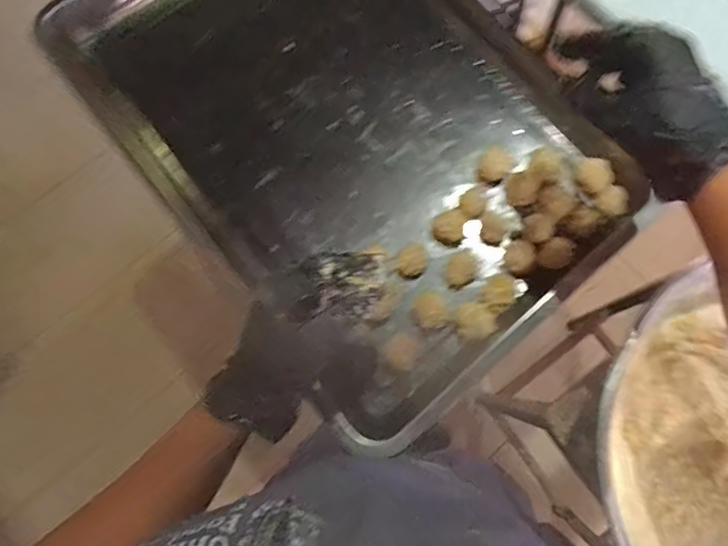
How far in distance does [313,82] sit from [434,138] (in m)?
0.154

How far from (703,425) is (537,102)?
35.1cm

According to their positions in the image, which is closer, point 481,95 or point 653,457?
point 653,457

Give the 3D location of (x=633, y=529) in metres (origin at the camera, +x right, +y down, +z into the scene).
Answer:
(0.205, 0.193, 0.398)

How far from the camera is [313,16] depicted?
621mm

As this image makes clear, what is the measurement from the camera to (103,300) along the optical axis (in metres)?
1.424

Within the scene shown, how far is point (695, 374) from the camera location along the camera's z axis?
16.48 inches

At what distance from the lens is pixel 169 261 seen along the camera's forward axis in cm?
141.9

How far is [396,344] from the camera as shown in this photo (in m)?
0.516

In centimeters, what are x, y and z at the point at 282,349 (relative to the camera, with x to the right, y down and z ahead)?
(-5.1, 4.8, 36.2)

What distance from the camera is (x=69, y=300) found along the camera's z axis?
1478 mm

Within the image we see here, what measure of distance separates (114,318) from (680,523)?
1.344 metres

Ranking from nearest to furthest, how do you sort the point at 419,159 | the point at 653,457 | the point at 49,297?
the point at 653,457 → the point at 419,159 → the point at 49,297

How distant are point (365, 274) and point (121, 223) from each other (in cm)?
121.0

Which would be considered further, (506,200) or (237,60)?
(237,60)

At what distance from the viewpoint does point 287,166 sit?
58.3cm

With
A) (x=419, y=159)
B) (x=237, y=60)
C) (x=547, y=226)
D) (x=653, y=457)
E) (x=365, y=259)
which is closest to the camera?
(x=365, y=259)

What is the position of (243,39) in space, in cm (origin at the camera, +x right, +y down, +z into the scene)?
(-13.8, -27.4, 62.2)

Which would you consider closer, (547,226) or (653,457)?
(653,457)

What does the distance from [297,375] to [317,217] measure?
0.758 feet

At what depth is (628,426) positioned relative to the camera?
0.433m

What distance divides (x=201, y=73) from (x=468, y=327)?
1.411 feet

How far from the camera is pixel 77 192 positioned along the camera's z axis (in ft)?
4.829
